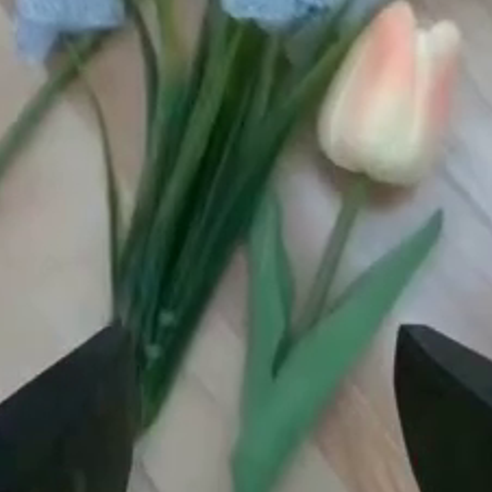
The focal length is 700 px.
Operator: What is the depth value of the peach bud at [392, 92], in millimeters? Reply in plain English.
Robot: The z-distance from the camera to the peach bud at [392, 92] is 187 millimeters.
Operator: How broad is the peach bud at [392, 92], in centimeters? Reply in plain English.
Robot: A grasp on the peach bud at [392, 92] requires a jaw opening of about 3.2 centimeters.
